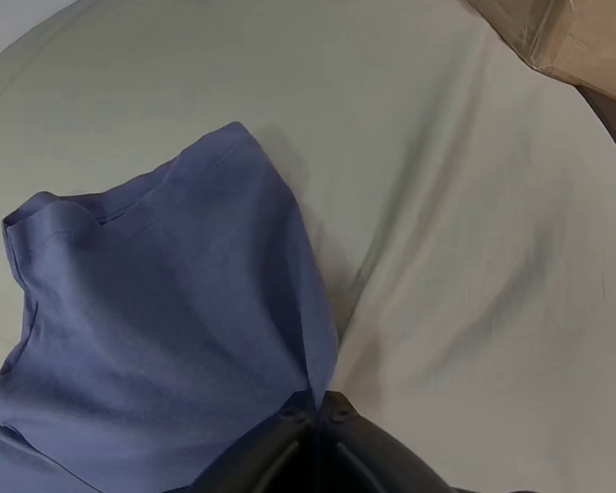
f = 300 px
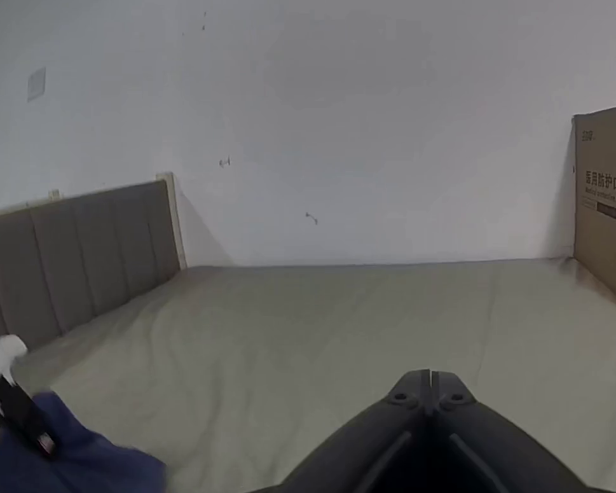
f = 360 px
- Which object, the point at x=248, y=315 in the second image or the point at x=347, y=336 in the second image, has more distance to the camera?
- The point at x=248, y=315 in the second image
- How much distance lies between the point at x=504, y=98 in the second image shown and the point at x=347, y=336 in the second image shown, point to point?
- 895 millimeters
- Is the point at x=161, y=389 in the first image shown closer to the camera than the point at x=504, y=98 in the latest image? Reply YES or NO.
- YES
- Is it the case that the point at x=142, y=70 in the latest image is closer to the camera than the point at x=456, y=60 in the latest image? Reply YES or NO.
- NO
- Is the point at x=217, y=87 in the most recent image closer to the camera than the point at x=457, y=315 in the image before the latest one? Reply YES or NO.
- NO
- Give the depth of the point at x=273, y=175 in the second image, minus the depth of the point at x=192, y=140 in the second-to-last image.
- 1162 millimeters
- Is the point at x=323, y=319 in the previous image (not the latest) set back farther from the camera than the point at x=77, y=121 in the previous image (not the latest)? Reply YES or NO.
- NO
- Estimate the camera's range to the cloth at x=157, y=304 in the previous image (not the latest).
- 116 millimeters
